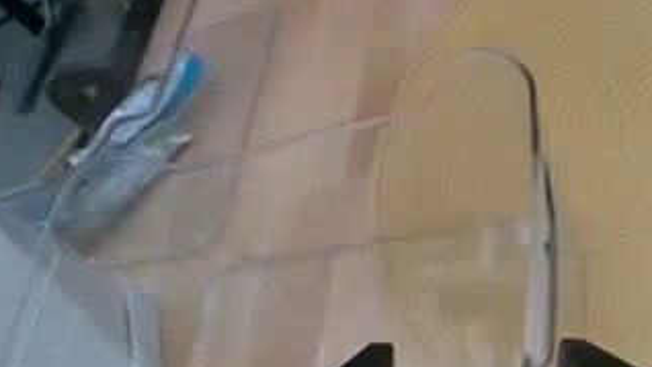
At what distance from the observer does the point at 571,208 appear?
0.322 m

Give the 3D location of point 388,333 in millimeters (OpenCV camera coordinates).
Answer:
(33, 78, 338)

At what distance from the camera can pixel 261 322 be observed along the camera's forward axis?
15.27 inches

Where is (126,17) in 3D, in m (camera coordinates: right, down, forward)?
(-0.185, -0.153, 0.665)

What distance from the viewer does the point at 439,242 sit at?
1.157 ft

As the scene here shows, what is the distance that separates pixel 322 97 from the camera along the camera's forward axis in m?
0.479

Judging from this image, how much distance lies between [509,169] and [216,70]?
0.299 meters

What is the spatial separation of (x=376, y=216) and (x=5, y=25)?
12.958ft

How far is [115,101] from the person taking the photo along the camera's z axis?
61.0cm

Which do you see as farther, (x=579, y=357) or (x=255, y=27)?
(x=255, y=27)

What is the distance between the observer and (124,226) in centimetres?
51.4

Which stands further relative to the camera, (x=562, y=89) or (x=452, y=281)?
(x=562, y=89)

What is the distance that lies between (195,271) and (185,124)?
151mm

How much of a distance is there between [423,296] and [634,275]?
10.5 cm

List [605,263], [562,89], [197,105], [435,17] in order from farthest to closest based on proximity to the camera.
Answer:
1. [197,105]
2. [435,17]
3. [562,89]
4. [605,263]

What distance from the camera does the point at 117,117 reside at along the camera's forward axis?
553mm

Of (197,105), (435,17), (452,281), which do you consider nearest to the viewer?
(452,281)

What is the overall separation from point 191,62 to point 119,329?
0.255m

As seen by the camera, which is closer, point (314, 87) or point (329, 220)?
point (329, 220)

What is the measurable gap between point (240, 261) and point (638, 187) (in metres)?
0.241

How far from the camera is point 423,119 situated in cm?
41.2

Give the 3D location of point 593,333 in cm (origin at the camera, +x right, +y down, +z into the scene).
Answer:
(11.9, 6.6, 27.9)

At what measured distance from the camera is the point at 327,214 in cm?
41.1
